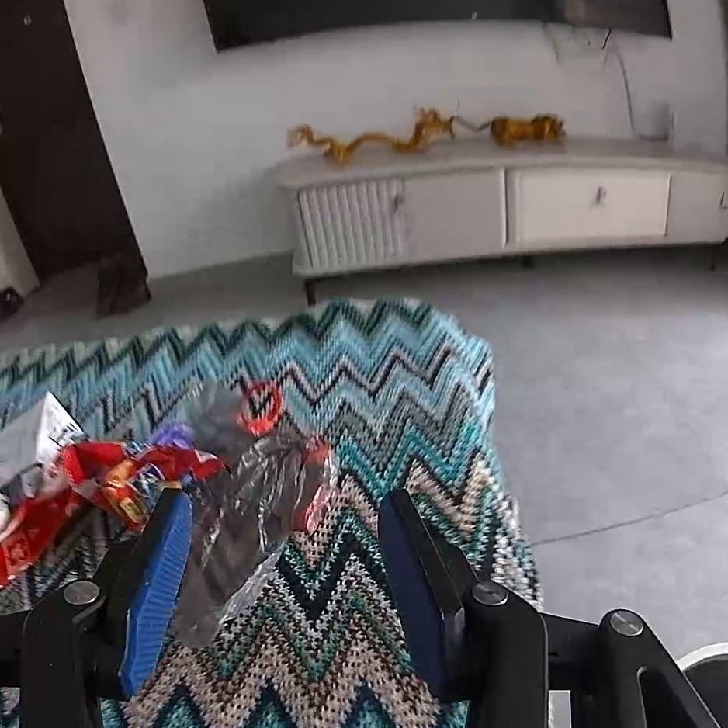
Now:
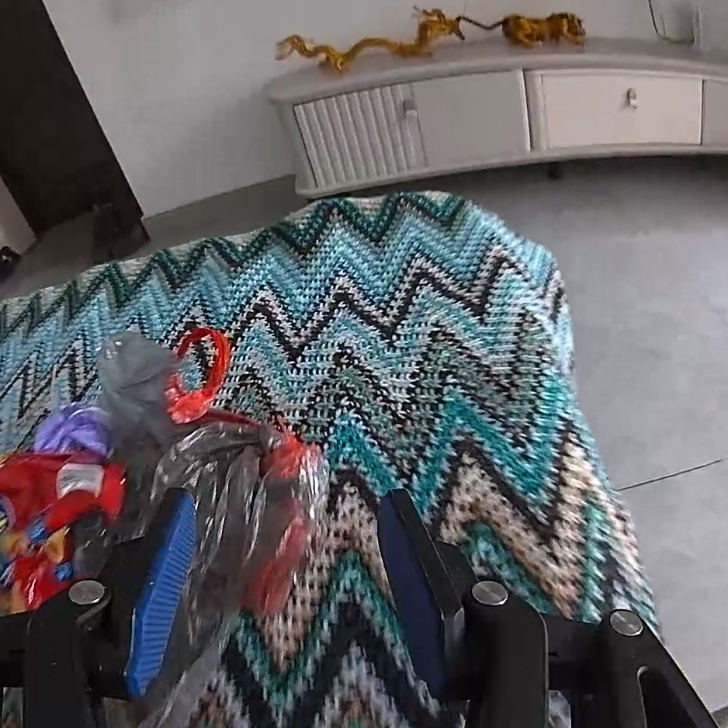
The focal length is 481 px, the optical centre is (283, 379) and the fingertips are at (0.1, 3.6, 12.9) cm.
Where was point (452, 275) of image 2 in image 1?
[415, 359]
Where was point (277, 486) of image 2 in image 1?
[313, 469]
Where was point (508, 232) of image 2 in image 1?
[458, 330]
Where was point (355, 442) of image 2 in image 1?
[352, 453]
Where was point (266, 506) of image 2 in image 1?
[306, 478]
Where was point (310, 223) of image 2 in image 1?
[323, 318]
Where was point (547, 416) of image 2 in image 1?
[466, 455]
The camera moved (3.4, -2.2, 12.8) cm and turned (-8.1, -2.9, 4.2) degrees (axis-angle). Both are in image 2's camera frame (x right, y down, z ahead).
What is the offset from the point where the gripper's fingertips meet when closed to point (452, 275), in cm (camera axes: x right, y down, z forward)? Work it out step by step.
In image 1: (415, 359)
Lens distortion: too large to triangulate
Depth ≈ 22.7 cm
Right of the camera ≈ 8.4 cm
Down from the camera ≈ -5.2 cm
From the fingertips = (right, down, depth) − fingertips = (8.4, -5.2, 22.7) − (0.1, 3.6, 12.9) = (8.3, -8.8, 9.8) cm
Between the fingers? no
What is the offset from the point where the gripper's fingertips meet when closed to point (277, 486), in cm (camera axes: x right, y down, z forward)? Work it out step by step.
In image 1: (313, 469)
Lens distortion: small
Without the rotation = (313, 469) rotated by (8.1, 2.9, -4.2) degrees = (341, 397)
Parallax in y = 397 − 486 = -89 px
Pixels from centre = 397 − 379 = 18 px
Depth = (focal length × move down − pixels from centre × move ahead) / parallax = (481 × (-2.2) − 18 × 12.8) / (-89) = (-1058.2 − 230.4) / (-89) = -1288.6 / (-89) = 14.5 cm
Right of the camera = (x − centre x) × depth / focal length = (277 − 283) × 14.5 / 481 = -0.2 cm
Down from the camera = (y − centre y) × depth / focal length = (486 − 379) × 14.5 / 481 = 3.2 cm
From the fingertips = (right, down, depth) − fingertips = (-0.2, 3.2, 14.5) − (0.1, 3.6, 12.9) = (-0.3, -0.4, 1.6) cm
Between the fingers? no
